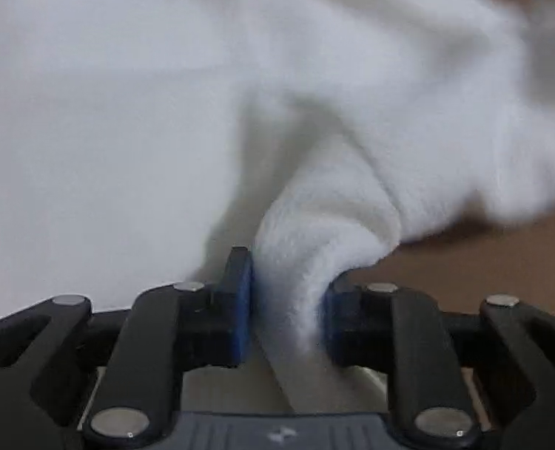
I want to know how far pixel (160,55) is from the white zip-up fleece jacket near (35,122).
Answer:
0.055 m
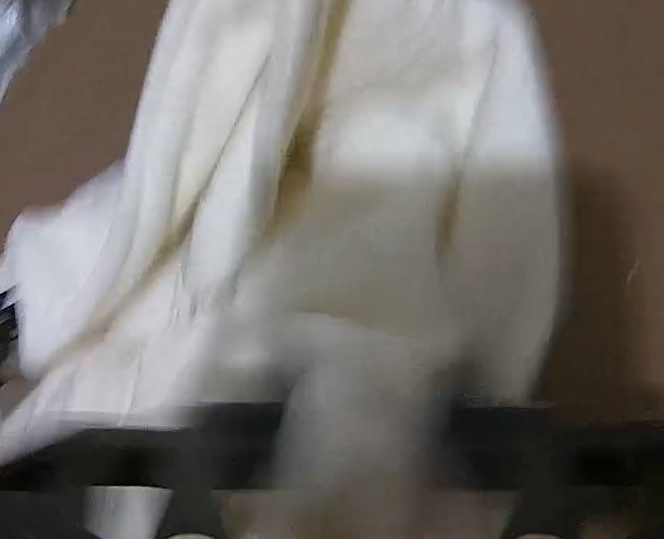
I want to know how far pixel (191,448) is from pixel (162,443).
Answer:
0.005 m
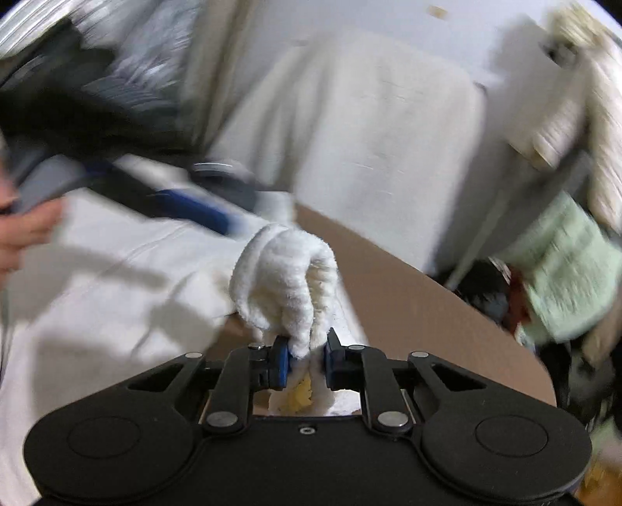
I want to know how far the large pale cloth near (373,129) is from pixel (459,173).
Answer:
0.315 m
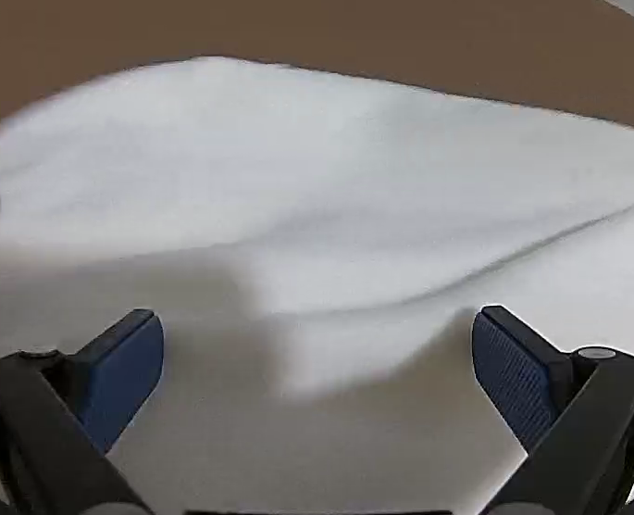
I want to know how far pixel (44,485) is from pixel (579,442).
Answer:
0.060 m
